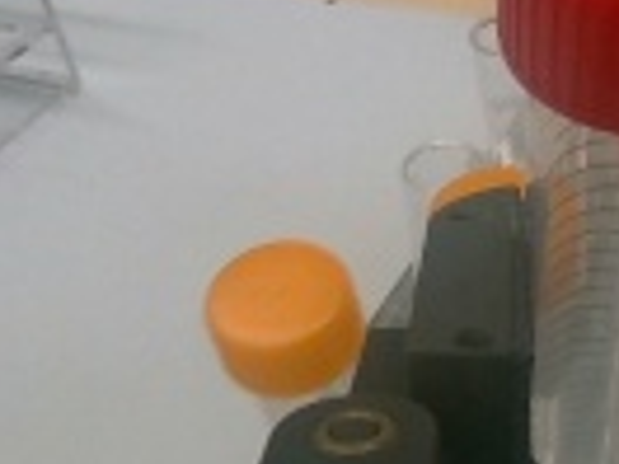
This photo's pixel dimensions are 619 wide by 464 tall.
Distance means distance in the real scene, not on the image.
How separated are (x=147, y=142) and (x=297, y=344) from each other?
28.0cm

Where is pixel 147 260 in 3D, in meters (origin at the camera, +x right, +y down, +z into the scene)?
(-0.051, 0.010, 0.359)

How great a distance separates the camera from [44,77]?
44.8 cm

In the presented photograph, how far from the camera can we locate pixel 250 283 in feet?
0.49

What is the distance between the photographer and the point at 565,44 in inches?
2.33

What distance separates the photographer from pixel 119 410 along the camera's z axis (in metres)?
0.31

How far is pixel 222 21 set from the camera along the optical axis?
0.47 meters

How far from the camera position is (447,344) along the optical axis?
7.6 cm

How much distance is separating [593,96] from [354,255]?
0.28 m

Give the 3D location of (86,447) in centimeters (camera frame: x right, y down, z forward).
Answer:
(-6.0, 6.0, 30.1)

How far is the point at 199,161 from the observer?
1.299 ft

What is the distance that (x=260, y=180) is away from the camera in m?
0.38

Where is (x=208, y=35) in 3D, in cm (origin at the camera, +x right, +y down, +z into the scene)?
(-4.0, -8.5, 46.8)

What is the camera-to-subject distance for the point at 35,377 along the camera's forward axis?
0.33m

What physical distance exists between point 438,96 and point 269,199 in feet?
0.27
